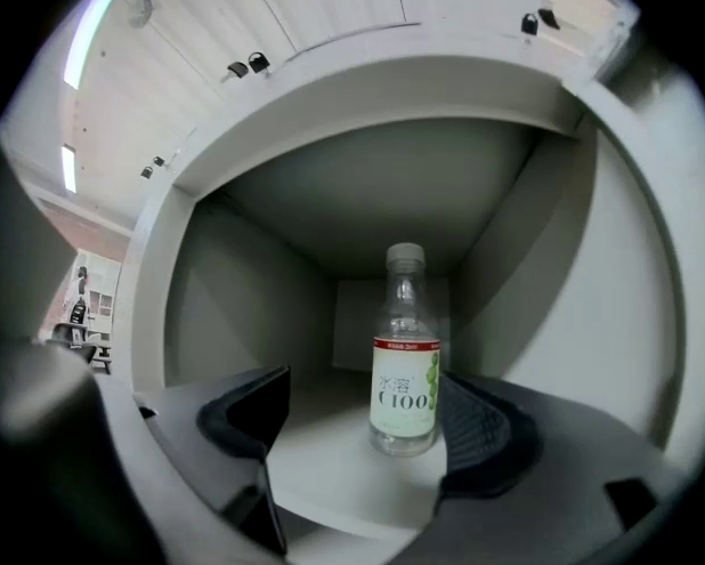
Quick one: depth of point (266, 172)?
Measured from the camera, point (266, 172) is 12.0cm away.

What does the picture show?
A fisheye view of a gripper with two dark fingers reaching toward a clear, labelled bottle inside a pale cubby.

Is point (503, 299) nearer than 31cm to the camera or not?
yes

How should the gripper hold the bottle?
Gently, around its sides

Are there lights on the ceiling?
Yes, bright lights can be seen at the upper left.

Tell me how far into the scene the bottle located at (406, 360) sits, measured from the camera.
Along the camera's viewing axis, the bottle located at (406, 360) is 13.0cm out.

